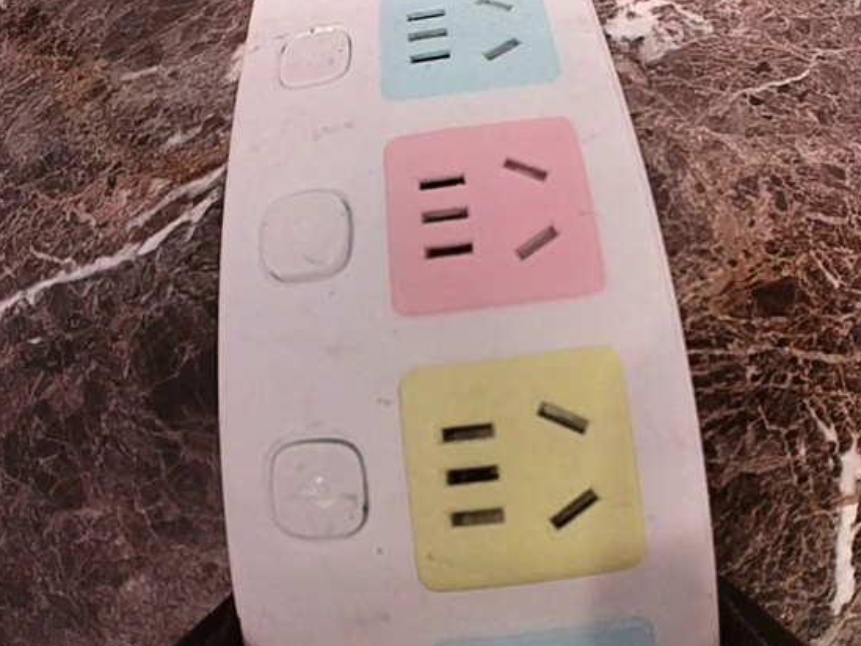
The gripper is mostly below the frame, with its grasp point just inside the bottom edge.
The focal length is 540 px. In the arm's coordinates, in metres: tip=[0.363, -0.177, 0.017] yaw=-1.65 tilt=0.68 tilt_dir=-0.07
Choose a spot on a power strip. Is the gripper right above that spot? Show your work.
Power strip: at (468, 516)
Going straight down, the gripper lands at: (494, 616)
Gap right in the picture: about -0.004 m
Gap up in the picture: about 0.022 m
Picture right, in the arm's axes = (cos(yaw), sin(yaw)) = (cos(-1.65), sin(-1.65)) = (-0.079, -0.997)
Picture up, in the arm's axes = (-sin(yaw), cos(yaw)) = (0.997, -0.079)
Move = gap right * picture right + gap up * picture up = -0.004 * (-0.079, -0.997) + 0.022 * (0.997, -0.079) = (0.022, 0.002) m
New position = tip + move = (0.363, -0.177) + (0.022, 0.002) = (0.385, -0.175) m
Distance to move = sqrt(0.022^2 + 0.002^2) = 0.022 m
Lined up (within 0.02 m)? 0.022 >= 0.02, so no
